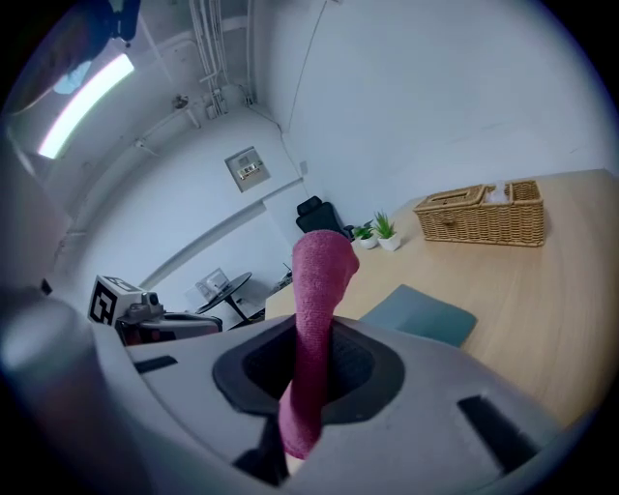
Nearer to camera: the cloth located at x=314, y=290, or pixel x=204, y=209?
The cloth located at x=314, y=290
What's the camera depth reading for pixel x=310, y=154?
1.66 m
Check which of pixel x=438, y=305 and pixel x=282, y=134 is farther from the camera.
Pixel x=282, y=134
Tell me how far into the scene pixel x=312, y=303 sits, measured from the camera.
0.09 m
